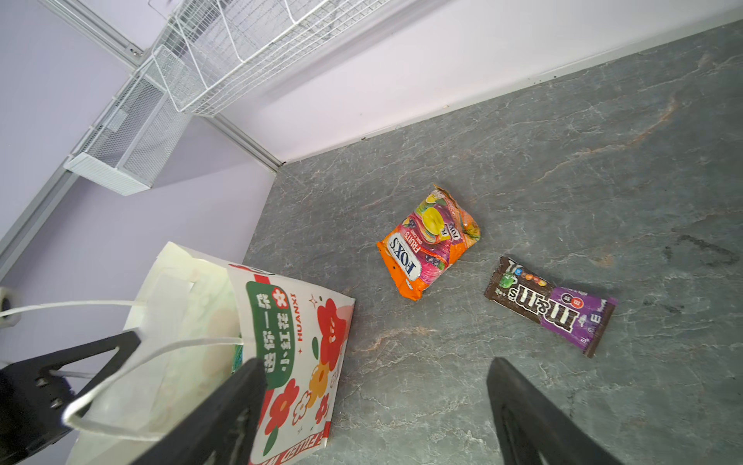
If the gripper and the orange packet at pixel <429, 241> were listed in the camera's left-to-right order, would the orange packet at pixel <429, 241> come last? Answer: Yes
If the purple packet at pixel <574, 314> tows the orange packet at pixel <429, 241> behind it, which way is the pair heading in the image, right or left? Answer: Right
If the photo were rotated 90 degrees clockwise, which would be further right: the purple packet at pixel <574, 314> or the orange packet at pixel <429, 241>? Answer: The orange packet
